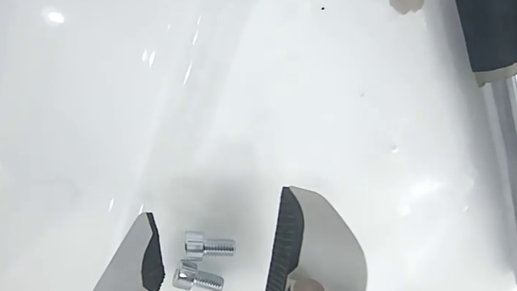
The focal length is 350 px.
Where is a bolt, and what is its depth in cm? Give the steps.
Location: (186, 276)
Edge pixels: (176, 271), (222, 287)
Size in the image = √((222 − 176)² + (287 − 271)²) = 49 px
True size ≈ 2.2 cm
Depth = focal length × true size / size in the image = 350 × 2.2 / 49 = 15.7 cm
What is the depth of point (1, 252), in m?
0.163
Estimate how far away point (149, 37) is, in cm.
13.1
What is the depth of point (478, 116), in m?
0.131
